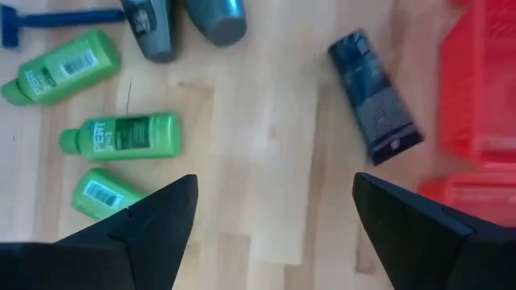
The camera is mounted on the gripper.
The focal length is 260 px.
Seen from the wrist camera, the green bottle at (121, 138) is offset from the fingertips by 117 millimetres to the left.
The along-axis distance from the fingertips to the green bottle at (121, 138) works out to 98 millimetres.
